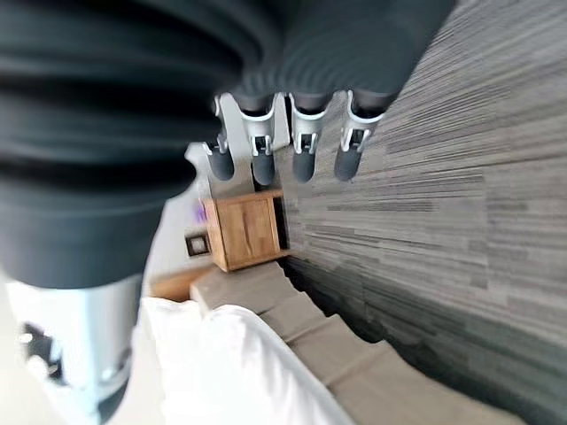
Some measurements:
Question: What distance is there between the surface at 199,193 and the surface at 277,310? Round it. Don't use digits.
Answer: Eighty-four centimetres.

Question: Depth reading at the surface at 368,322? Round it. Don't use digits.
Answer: One hundred nine centimetres.

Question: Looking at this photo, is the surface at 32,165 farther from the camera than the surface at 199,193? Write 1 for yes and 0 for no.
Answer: 0

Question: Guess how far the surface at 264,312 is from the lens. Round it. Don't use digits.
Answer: One hundred two centimetres.

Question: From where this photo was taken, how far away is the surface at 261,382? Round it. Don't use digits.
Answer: Seventy-four centimetres.

